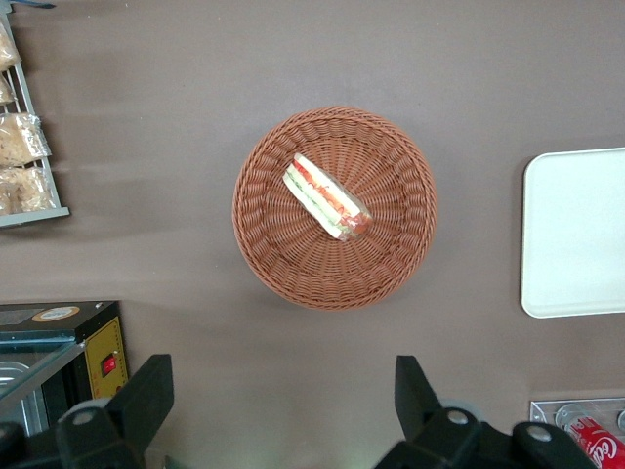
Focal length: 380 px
Of the two, the point at (124,415) and the point at (336,32), which one is farther back?
I'd go with the point at (336,32).

What distance separates the point at (124,415) from the point at (276,224)?
I'd say 19.1 in.

How far is the point at (451,200) from the point at (336,32)?
Straight line: 12.0 in.

What's the distance from my viewpoint to the point at (97,191)?
It's 23.5 in away.

